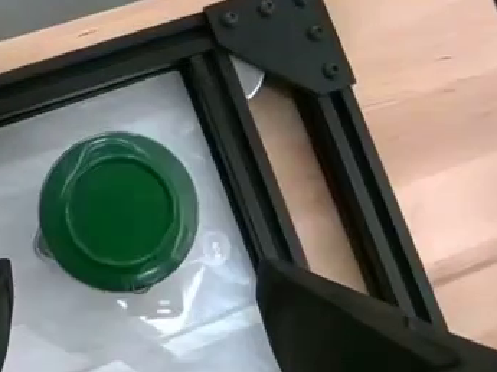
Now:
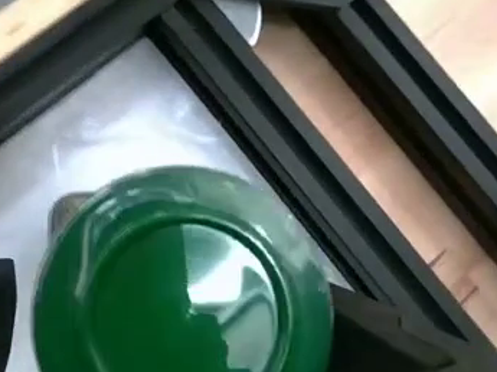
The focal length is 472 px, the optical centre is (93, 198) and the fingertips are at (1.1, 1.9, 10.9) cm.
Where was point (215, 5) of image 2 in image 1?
[231, 63]
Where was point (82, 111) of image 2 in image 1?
[115, 106]
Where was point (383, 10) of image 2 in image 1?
[352, 106]
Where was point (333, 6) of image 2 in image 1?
[317, 92]
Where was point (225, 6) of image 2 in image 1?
[238, 66]
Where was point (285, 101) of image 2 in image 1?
[260, 149]
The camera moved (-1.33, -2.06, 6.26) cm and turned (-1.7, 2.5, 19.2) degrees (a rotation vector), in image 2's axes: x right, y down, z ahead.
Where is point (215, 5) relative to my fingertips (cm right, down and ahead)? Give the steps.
In image 1: (231, 63)
Lens distortion: small
Corrected for the turn = (231, 63) rotated by (1.7, -2.5, -19.2) degrees = (156, 15)
Disparity in x = 156 − 215 = -59 px
Pixels from centre = 156 − 93 = 63 px
Depth = (focal length × move right − pixels from centre × move ahead) ÷ disparity = (472 × (-1.33) − 63 × 6.26) ÷ (-59) = (-627.76 − 394.38) ÷ (-59) = -1022.14 ÷ (-59) = 17.3 cm
Right of the camera = (x − centre x) × depth ÷ focal length = (215 − 93) × 17.3 ÷ 472 = 4.5 cm
Down from the camera = (y − centre y) × depth ÷ focal length = (5 − 198) × 17.3 ÷ 472 = -7.1 cm
Offset = (right, down, depth) − fingertips = (4.5, -7.1, 17.3) − (1.1, 1.9, 10.9) = (3.4, -9.0, 6.4) cm
Would closing now pinch that exact spot? no
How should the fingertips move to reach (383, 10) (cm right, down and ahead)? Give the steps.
In image 1: (352, 106)
Lens distortion: small
Corrected for the turn = (352, 106) rotated by (1.7, -2.5, -19.2) degrees = (282, 18)
Disparity in x = 282 − 383 = -101 px
Pixels from centre = 282 − 93 = 189 px
Depth = (focal length × move right − pixels from centre × move ahead) ÷ disparity = (472 × (-1.33) − 189 × 6.26) ÷ (-101) = (-627.76 − 1183.14) ÷ (-101) = -1810.9 ÷ (-101) = 17.9 cm
Right of the camera = (x − centre x) × depth ÷ focal length = (383 − 93) × 17.9 ÷ 472 = 11.0 cm
Down from the camera = (y − centre y) × depth ÷ focal length = (10 − 198) × 17.9 ÷ 472 = -7.1 cm
Offset = (right, down, depth) − fingertips = (11.0, -7.1, 17.9) − (1.1, 1.9, 10.9) = (9.9, -9.0, 7.0) cm
Would closing now pinch that exact spot? no
